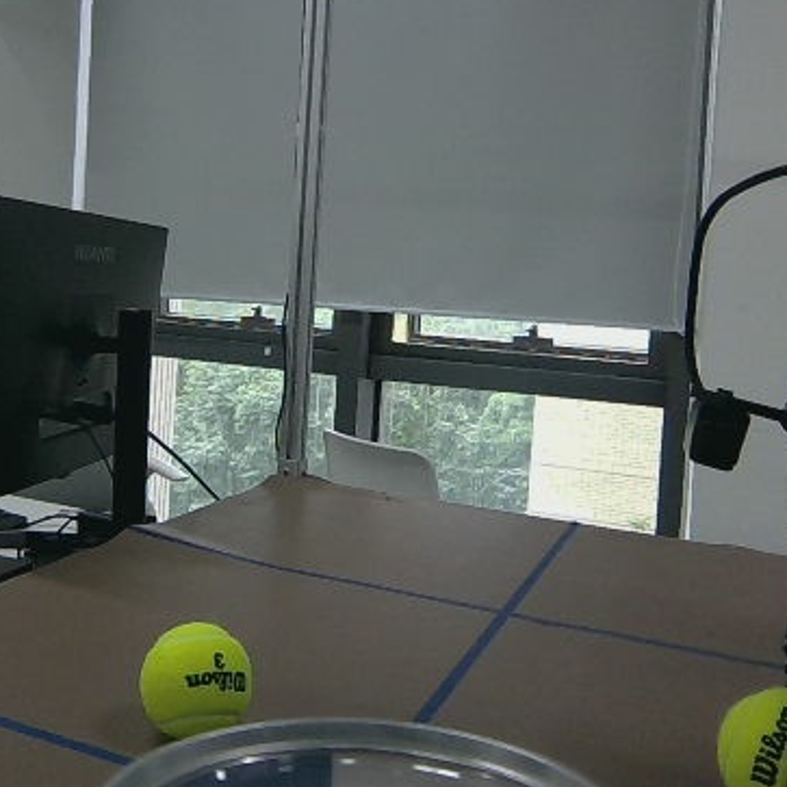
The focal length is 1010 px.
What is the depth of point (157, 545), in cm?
101.6
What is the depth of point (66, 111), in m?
2.89
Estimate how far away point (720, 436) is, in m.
0.50
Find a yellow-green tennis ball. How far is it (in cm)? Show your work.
Position in the image: (198, 671)
Opposite edges: (139, 690), (249, 665)
Size in the image = √((249 - 139)² + (690 - 665)²) = 113 px
Actual size ≈ 6.7 cm
Distance from the camera = focal length × actual size / size in the image = 1010 × 6.7 / 113 = 59.9 cm
